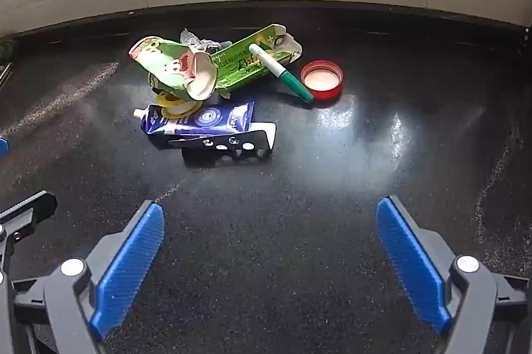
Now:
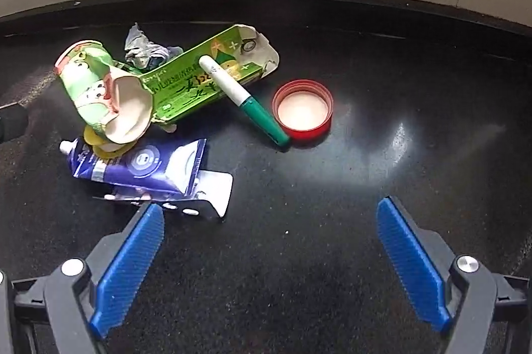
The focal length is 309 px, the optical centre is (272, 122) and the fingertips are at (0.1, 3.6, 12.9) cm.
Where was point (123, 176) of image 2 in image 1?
[192, 129]
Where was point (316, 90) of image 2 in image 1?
[331, 68]
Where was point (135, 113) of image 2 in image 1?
[204, 81]
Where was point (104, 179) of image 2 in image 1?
[175, 132]
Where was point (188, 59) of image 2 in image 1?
[240, 46]
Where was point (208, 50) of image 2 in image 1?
[254, 41]
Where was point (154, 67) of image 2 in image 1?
[213, 52]
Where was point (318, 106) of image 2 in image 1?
[333, 78]
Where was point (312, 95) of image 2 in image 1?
[328, 72]
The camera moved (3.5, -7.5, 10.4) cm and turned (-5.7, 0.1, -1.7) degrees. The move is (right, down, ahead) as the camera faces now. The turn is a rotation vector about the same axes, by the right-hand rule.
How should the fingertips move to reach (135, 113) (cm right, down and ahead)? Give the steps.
In image 1: (204, 81)
Lens distortion: too large to triangulate
Depth: about 22.9 cm
Right of the camera: about -11.0 cm
Down from the camera: about -0.7 cm
Offset = (right, down, depth) - fingertips = (-11.0, -0.7, 22.9) - (0.1, 3.6, 12.9) = (-11.1, -4.3, 10.0) cm
Would closing now pinch that exact spot? no
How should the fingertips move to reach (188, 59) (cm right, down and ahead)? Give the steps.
In image 1: (240, 46)
Lens distortion: small
Corrected for the turn = (240, 46) rotated by (5.7, -0.1, 1.7) degrees = (241, 11)
Shift in x = 241 - 188 = 53 px
Pixels from centre = 241 - 272 = -31 px
Depth = (focal length * move right - pixels from centre * move ahead) / shift = (309 * 3.5 - (-31) * 10.4) / 53 = (1081.5 - (-322.4)) / 53 = 1403.9 / 53 = 26.5 cm
Right of the camera: about -7.5 cm
Down from the camera: about -5.6 cm
Offset = (right, down, depth) - fingertips = (-7.5, -5.6, 26.5) - (0.1, 3.6, 12.9) = (-7.6, -9.2, 13.6) cm
Would closing now pinch that exact spot? no
